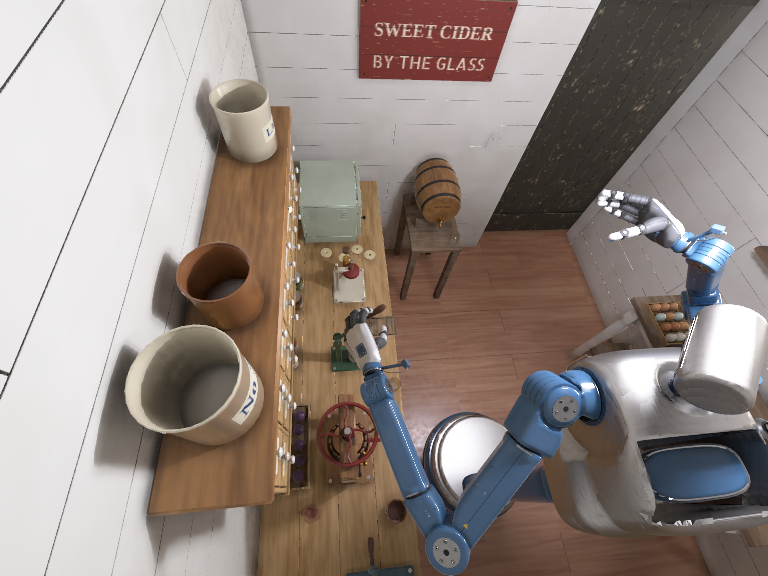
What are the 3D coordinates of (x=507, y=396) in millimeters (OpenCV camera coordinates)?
(899, 790, 2629)

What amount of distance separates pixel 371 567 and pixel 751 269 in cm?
235.6

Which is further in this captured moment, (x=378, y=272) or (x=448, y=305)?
(x=448, y=305)

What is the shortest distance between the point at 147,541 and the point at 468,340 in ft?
7.949

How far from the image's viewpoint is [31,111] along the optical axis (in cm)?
44.7

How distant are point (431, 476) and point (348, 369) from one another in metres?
0.990

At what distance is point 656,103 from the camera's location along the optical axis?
2.323m

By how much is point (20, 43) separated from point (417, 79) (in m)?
1.735

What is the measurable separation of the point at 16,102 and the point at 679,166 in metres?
3.007

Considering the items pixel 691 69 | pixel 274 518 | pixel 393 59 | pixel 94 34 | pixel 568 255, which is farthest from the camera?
pixel 568 255

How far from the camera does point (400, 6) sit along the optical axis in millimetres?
1571

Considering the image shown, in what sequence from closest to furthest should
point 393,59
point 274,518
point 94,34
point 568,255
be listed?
point 94,34
point 274,518
point 393,59
point 568,255

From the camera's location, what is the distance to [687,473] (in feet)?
2.658

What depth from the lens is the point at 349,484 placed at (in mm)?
1504

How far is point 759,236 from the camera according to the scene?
1863mm

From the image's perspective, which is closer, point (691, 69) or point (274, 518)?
point (274, 518)

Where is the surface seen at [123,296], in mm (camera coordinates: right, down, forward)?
(-446, 15, 618)

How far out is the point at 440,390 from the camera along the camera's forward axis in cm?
261.1

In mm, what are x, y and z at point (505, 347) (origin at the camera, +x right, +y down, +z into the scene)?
(948, 464, 2818)

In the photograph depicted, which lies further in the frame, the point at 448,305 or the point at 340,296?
the point at 448,305

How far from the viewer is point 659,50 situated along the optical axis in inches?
79.75

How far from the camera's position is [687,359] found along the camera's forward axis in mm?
711

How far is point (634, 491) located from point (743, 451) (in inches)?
12.80
